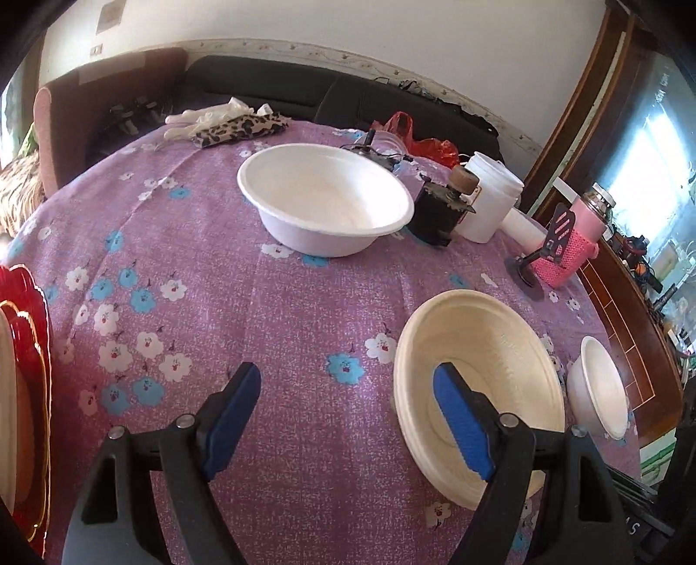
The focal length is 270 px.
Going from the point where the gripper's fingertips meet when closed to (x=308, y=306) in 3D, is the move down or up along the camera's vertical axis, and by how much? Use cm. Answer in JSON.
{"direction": "up", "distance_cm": 2.5}

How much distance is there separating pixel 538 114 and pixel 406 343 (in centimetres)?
197.6

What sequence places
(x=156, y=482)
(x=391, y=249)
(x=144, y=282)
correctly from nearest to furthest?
(x=156, y=482) → (x=144, y=282) → (x=391, y=249)

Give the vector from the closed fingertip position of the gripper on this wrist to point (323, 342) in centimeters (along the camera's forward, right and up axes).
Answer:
(4.4, -1.6, 0.2)

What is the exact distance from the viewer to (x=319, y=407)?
0.477 ft

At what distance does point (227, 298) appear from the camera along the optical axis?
0.172 metres

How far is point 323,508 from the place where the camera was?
10.6 centimetres

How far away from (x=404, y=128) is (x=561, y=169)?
1.046 metres

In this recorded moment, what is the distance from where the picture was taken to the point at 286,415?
0.136 meters

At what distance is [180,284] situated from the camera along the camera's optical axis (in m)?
0.165

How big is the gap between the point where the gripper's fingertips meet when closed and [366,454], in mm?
59

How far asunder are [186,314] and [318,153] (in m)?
0.204

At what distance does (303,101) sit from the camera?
105.1cm

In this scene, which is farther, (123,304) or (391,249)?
(391,249)

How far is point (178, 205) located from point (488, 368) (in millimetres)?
316

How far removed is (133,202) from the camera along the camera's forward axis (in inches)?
7.74

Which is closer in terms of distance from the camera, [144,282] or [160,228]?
[144,282]

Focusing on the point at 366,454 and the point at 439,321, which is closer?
the point at 366,454

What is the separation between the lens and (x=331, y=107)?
1.057m

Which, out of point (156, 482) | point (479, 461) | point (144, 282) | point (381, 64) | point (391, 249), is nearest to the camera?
point (479, 461)

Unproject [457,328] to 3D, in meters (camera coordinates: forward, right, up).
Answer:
(0.182, 0.080, -0.025)

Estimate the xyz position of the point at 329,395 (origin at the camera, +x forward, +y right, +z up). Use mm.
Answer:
(152, -11, -61)

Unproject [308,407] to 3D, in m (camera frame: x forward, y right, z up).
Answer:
(0.143, -0.023, -0.066)

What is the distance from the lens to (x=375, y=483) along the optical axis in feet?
0.402

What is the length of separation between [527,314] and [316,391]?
0.842 feet

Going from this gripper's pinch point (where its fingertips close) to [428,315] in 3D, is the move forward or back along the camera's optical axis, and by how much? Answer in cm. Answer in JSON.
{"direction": "forward", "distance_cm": 2.5}

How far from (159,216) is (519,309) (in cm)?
39.2
